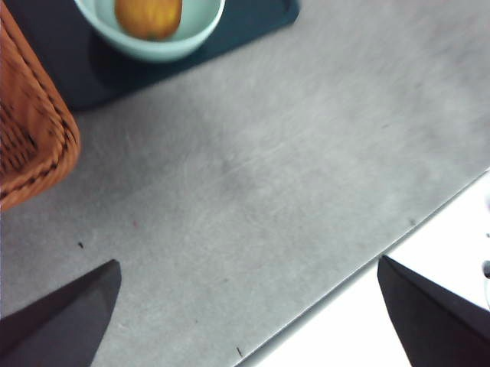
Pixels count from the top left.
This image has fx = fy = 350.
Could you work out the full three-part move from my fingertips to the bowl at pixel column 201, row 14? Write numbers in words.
left: five centimetres, up: ten centimetres and forward: twenty-four centimetres

